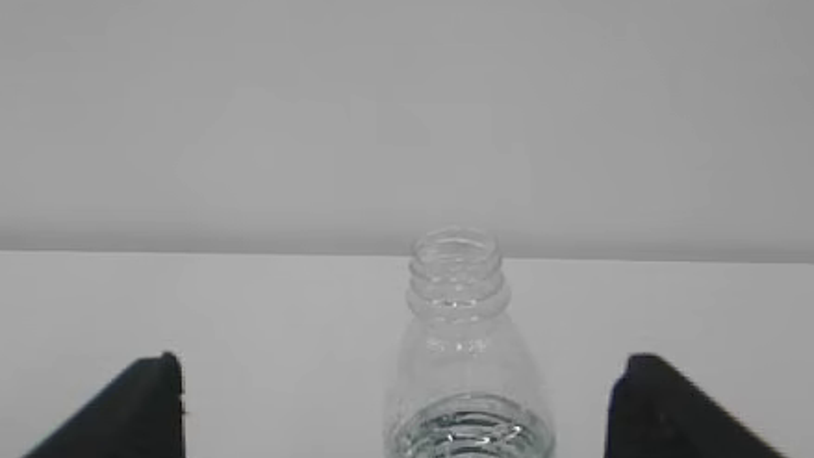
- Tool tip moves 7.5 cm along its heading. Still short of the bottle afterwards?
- yes
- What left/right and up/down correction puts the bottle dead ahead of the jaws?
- right 2.8 cm, then down 11.3 cm
